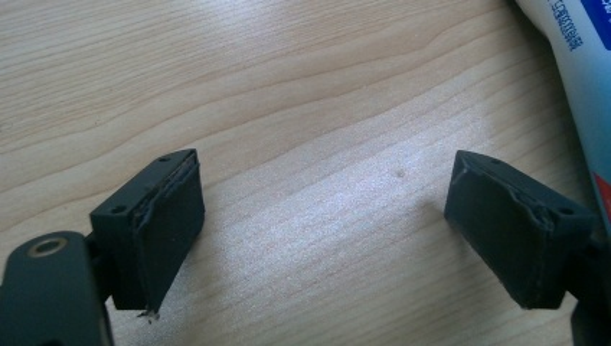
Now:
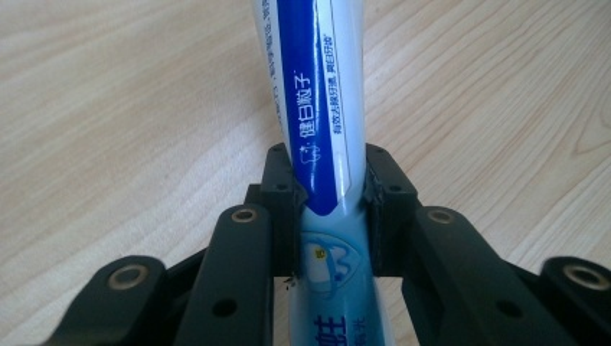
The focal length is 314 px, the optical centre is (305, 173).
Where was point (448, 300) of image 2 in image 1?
on the gripper
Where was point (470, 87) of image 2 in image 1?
out of view
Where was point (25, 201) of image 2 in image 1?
[280, 25]
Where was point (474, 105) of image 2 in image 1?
out of view
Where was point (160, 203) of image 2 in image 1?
[406, 55]
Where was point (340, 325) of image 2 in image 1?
out of view
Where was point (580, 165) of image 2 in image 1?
out of view
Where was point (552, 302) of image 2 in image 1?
on the gripper
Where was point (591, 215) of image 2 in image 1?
out of view
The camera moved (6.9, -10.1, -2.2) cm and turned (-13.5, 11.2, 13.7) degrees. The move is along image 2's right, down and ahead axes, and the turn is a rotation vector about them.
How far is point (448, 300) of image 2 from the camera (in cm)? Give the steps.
Match in image 1: it moves with the camera, so can't triangulate
Depth by eye ≈ 5.8 cm
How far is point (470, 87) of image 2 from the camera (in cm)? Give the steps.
Match in image 1: out of view, so can't triangulate
Depth by eye ≈ 17.9 cm
